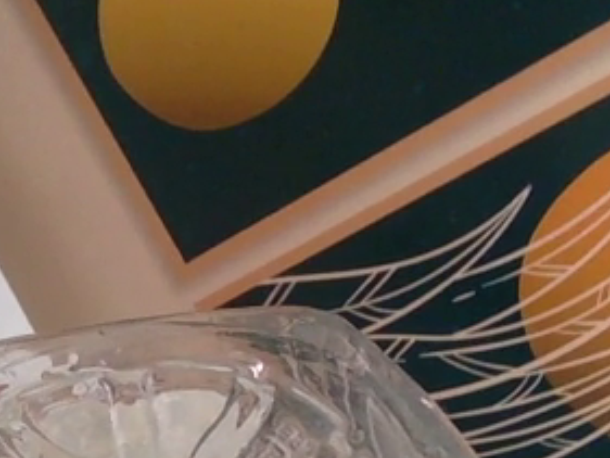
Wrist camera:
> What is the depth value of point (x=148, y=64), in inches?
about 25.9 inches
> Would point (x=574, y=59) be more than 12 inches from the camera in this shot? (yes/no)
yes
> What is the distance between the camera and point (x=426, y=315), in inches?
about 25.6 inches
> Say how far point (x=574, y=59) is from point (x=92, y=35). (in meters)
about 0.342 meters
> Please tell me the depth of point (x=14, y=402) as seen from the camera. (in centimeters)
about 8.6 centimeters
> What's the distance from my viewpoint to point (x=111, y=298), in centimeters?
about 67.9 centimeters
